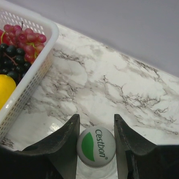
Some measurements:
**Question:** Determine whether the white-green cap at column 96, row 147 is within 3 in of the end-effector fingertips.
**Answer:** yes

